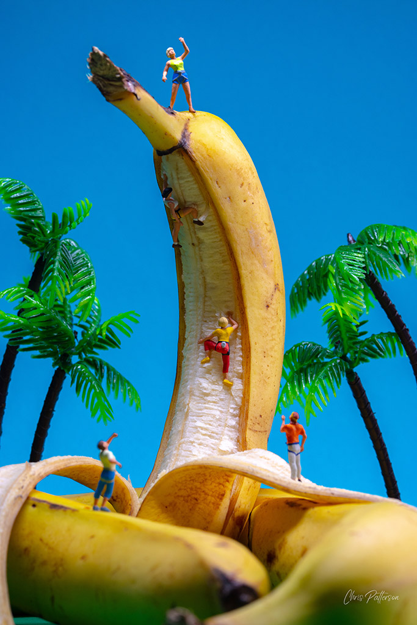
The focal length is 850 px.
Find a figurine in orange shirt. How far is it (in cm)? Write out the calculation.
Position in the image: (293, 443)
Edge pixels: (291, 412), (298, 481)
Size in the image = √((298 - 291)² + (481 - 412)²) = 69 px
Physical size ≈ 2.1 cm
Depth = focal length · physical size / size in the image = 850 · 2.1 / 69 = 25.9 cm
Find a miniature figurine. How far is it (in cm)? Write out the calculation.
Position in the image: (105, 473)
Edge pixels: (103, 511), (113, 433)
Size in the image = √((113 - 103)² + (511 - 433)²) = 79 px
Physical size ≈ 2.2 cm
Depth = focal length · physical size / size in the image = 850 · 2.2 / 79 = 23.7 cm
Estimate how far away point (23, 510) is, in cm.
22.0
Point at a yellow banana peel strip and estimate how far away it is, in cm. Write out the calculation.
Position in the image: (224, 473)
Edge pixels: (148, 494), (402, 503)
Size in the image = √((402 - 148)² + (503 - 494)²) = 254 px
Physical size ≈ 7.2 cm
Depth = focal length · physical size / size in the image = 850 · 7.2 / 254 = 24.1 cm
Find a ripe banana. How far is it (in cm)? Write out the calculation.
Position in the image: (208, 291)
Edge pixels: (193, 115), (238, 535)
Size in the image = √((238 - 193)² + (535 - 115)²) = 422 px
Physical size ≈ 13.4 cm
Depth = focal length · physical size / size in the image = 850 · 13.4 / 422 = 27.0 cm
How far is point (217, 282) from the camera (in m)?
0.280
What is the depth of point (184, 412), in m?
0.272
